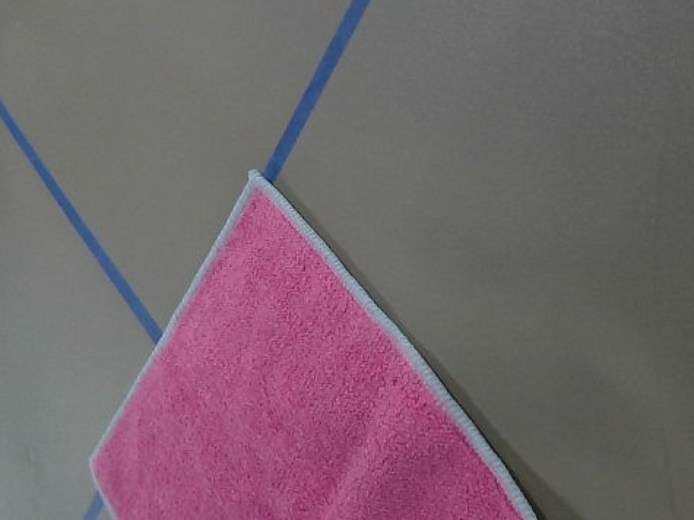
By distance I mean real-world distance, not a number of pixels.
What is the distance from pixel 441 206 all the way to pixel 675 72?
0.105m

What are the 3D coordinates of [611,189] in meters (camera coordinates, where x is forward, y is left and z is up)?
(0.240, -0.097, 0.026)

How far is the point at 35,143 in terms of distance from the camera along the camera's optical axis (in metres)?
0.522

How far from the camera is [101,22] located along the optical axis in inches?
18.34

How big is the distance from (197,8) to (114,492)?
12.00 inches

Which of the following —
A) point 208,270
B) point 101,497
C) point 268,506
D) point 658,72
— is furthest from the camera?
point 101,497

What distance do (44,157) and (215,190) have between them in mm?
199

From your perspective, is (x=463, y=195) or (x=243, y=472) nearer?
(x=463, y=195)

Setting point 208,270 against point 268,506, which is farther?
point 208,270

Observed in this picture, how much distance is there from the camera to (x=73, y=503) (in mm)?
480

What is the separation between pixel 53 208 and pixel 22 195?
0.158 ft

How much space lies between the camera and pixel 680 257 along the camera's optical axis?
0.225 meters

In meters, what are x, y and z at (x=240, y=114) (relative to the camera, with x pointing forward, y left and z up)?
(0.374, 0.058, 0.080)

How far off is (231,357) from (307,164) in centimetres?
11.3

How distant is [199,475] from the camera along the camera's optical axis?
0.386 metres

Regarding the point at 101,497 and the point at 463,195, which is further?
the point at 101,497

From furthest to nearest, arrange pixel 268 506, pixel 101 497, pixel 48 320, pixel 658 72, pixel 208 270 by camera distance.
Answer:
pixel 48 320
pixel 101 497
pixel 208 270
pixel 268 506
pixel 658 72

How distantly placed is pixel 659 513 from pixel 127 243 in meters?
0.342

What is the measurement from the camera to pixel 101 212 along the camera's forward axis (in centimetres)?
46.3

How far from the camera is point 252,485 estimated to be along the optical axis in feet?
1.171

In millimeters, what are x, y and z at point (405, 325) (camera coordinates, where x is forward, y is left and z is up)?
(299, -26, -29)

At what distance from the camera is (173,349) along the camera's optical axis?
0.405 meters

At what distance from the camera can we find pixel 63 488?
19.25 inches
